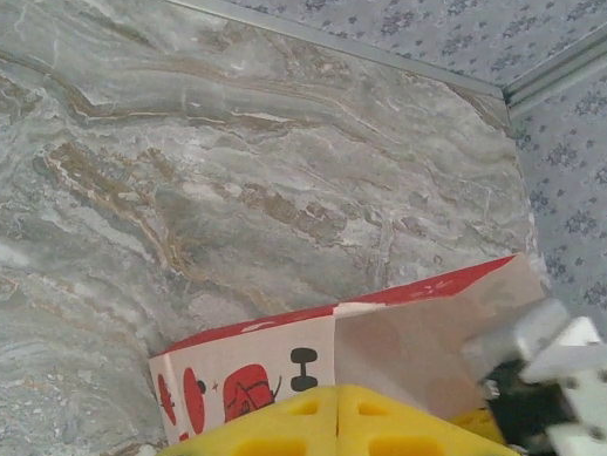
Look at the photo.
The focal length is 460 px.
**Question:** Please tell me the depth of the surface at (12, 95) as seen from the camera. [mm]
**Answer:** Roughly 367 mm.

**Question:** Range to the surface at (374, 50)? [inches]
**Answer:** About 24.3 in from the camera.

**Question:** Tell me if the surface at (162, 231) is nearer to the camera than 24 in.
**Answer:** Yes

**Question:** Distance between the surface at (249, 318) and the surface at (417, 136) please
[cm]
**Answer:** Around 34.1 cm.

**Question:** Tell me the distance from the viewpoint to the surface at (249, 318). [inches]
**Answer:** Roughly 16.2 in.

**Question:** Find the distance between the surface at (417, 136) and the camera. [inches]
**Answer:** 23.7 in from the camera.

